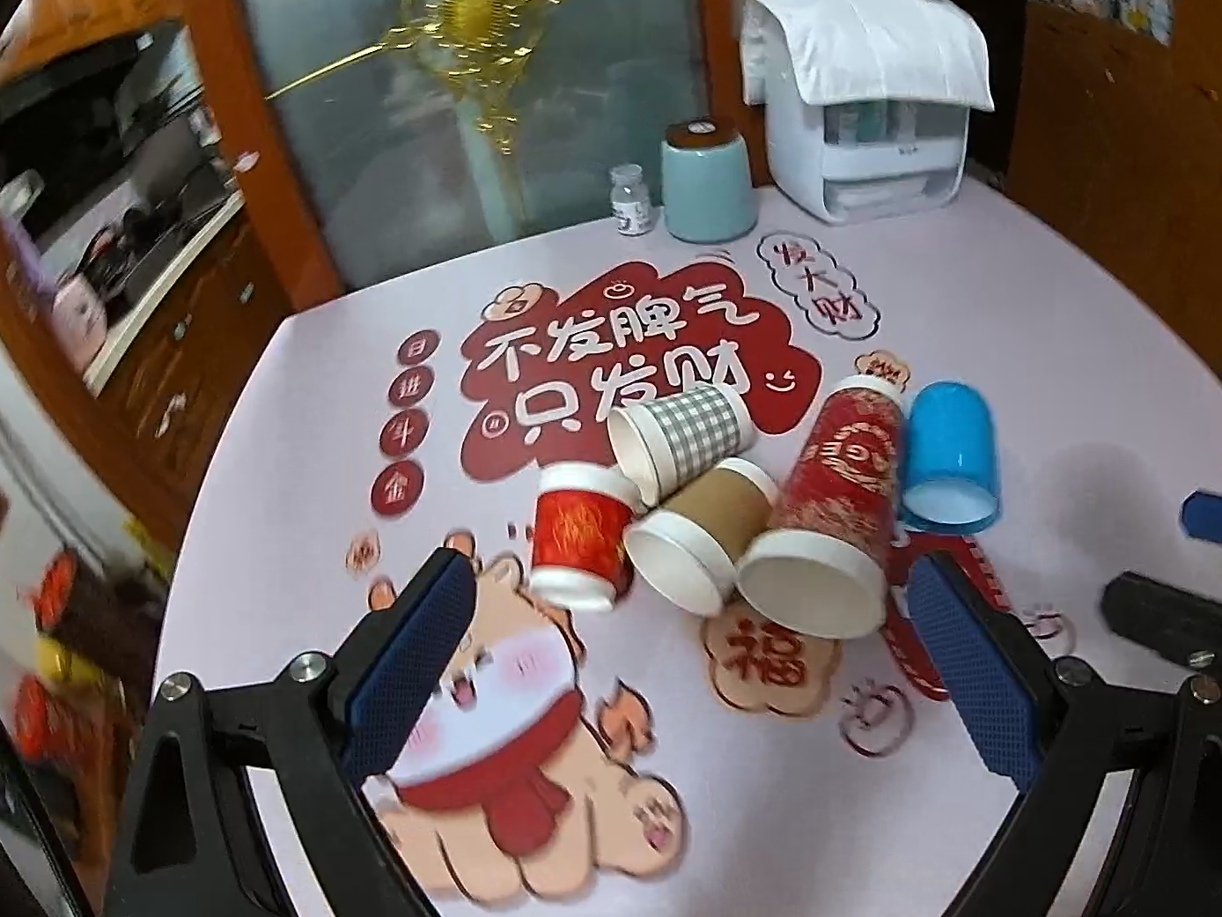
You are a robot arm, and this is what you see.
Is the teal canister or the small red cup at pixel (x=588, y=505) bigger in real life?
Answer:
teal canister
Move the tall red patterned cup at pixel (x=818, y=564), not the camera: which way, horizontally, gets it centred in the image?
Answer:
left
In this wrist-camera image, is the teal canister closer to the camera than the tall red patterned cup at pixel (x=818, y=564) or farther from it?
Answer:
farther
